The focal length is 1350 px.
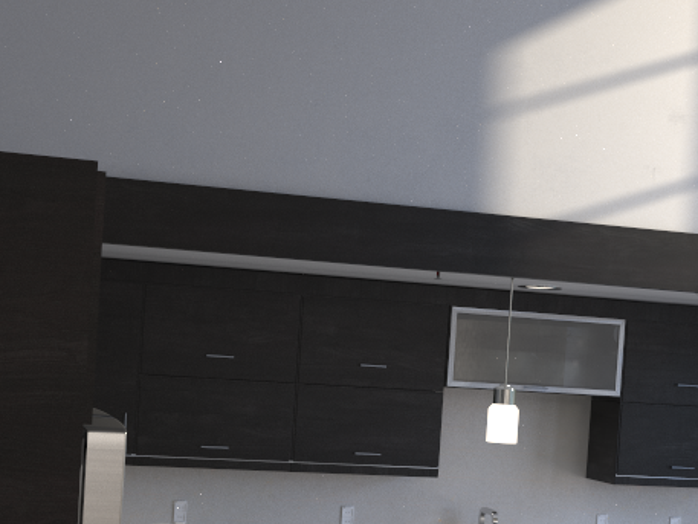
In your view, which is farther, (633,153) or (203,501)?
(203,501)

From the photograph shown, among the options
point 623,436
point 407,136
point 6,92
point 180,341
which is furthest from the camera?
point 623,436

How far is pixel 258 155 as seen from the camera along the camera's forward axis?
164 inches

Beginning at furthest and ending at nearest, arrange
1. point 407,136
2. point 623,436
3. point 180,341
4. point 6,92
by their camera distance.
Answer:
point 623,436 → point 180,341 → point 407,136 → point 6,92

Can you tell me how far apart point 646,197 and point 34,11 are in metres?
2.01

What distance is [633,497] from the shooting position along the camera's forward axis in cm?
697

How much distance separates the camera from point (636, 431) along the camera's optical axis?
663cm

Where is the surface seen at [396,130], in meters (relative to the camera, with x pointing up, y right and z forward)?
(0.41, 0.15, 4.29)

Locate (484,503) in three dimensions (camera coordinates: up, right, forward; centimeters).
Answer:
(-122, 69, 675)

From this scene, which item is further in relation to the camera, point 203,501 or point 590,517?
point 590,517

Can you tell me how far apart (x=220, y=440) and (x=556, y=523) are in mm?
1891

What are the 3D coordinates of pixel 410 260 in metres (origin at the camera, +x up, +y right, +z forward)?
(0.00, 0.19, 4.25)

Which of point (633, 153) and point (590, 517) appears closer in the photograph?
point (633, 153)

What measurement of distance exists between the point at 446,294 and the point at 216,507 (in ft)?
4.92

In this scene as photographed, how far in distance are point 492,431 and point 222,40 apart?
1.50 m

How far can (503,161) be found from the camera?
4379 mm

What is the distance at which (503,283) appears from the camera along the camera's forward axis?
19.8 feet

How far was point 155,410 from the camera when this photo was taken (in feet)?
19.8

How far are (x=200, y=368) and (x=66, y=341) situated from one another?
4.00 m

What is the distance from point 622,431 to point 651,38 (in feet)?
8.60

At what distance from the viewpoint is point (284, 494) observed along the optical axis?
6494mm

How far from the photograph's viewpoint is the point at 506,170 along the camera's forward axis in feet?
14.4

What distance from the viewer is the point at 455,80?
4.35 m
